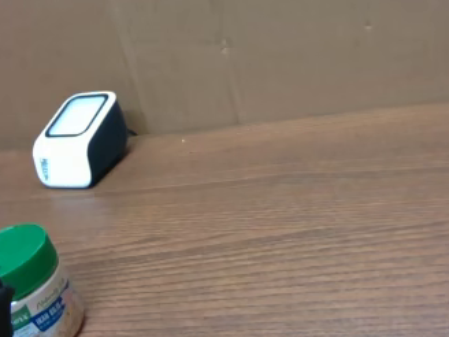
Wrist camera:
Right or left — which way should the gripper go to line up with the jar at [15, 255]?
left

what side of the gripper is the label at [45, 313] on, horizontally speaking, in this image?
left

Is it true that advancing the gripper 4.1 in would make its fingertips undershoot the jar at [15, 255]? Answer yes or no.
Yes.

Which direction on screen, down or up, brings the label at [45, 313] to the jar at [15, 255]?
up

